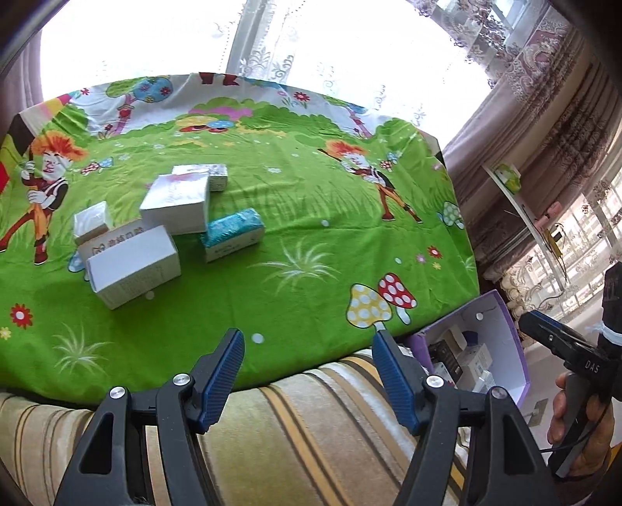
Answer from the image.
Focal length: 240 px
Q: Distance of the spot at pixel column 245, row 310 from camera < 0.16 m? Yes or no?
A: no
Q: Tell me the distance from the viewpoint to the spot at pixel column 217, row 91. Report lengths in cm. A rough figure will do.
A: 42 cm
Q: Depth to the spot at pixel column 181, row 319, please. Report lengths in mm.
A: 193 mm
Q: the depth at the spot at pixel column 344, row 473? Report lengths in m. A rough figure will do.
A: 0.11 m
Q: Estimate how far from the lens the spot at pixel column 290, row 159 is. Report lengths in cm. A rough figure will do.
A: 39 cm
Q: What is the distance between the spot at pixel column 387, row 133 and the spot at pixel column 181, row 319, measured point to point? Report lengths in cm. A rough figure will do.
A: 61 cm
